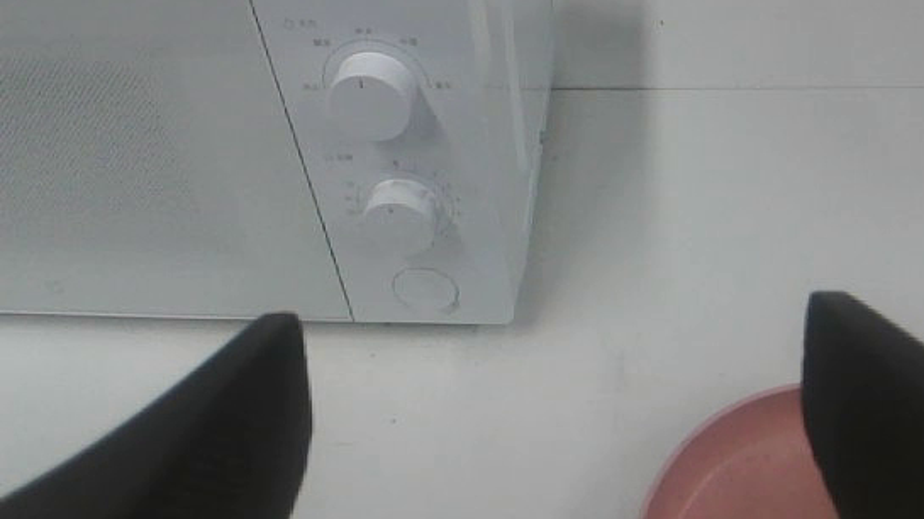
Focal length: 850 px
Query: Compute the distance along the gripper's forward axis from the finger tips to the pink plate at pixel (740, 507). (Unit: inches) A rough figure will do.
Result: 8 inches
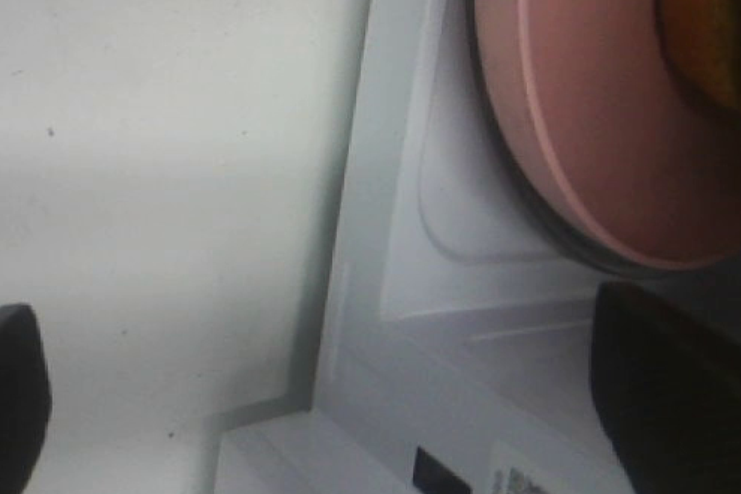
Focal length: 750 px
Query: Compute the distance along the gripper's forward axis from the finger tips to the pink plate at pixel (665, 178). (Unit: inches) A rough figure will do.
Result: 6 inches
